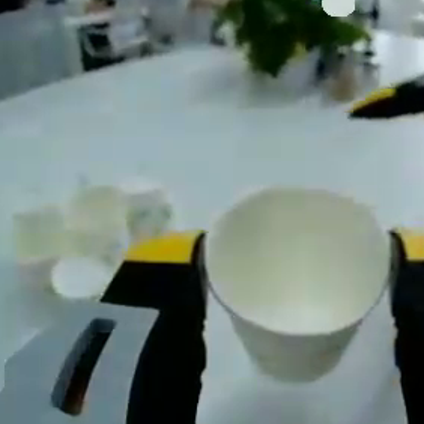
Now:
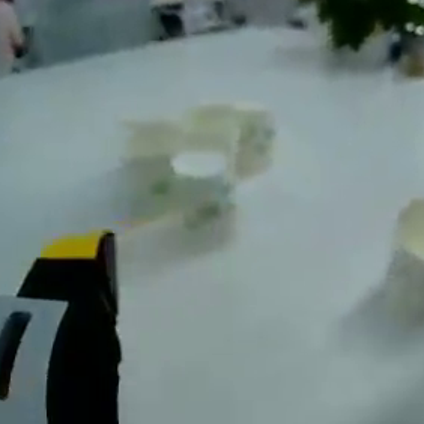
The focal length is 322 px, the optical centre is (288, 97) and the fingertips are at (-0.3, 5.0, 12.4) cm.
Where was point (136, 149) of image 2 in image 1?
[20, 249]
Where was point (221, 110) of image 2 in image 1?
[107, 192]
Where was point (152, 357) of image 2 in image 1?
out of view
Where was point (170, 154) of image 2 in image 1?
[52, 255]
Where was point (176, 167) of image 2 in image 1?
[53, 280]
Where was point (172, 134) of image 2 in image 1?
[55, 226]
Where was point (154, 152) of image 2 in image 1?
[36, 254]
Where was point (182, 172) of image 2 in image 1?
[59, 287]
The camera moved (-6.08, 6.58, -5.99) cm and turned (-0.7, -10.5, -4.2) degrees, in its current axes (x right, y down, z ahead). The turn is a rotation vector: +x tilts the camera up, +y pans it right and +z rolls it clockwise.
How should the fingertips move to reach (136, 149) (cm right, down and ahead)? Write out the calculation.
Match in image 1: (20, 249)
Lens distortion: too large to triangulate
Estimated depth: about 29.2 cm
Right of the camera: about -15.3 cm
Down from the camera: about 5.2 cm
Offset = (right, down, depth) - fingertips = (-15.3, 5.2, 29.2) - (-0.3, 5.0, 12.4) = (-15.0, 0.2, 16.8) cm
Between the fingers? no
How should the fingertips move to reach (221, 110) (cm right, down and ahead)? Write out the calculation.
Match in image 1: (107, 192)
Lens distortion: too large to triangulate
Estimated depth: about 37.7 cm
Right of the camera: about -8.0 cm
Down from the camera: about 1.5 cm
Offset = (right, down, depth) - fingertips = (-8.0, 1.5, 37.7) - (-0.3, 5.0, 12.4) = (-7.7, -3.5, 25.3) cm
Between the fingers? no
